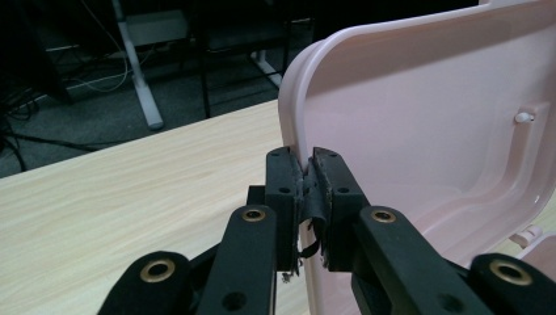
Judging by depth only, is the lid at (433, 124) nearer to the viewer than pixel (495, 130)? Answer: Yes
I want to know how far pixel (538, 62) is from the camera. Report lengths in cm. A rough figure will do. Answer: Approximately 21 centimetres.
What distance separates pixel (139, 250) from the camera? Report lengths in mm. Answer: Pixel (139, 250) sits about 315 millimetres away.
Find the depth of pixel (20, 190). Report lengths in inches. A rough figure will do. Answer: Pixel (20, 190) sits about 14 inches away.
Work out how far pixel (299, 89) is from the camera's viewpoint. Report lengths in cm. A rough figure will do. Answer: 10 centimetres, roughly.
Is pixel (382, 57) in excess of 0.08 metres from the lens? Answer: Yes
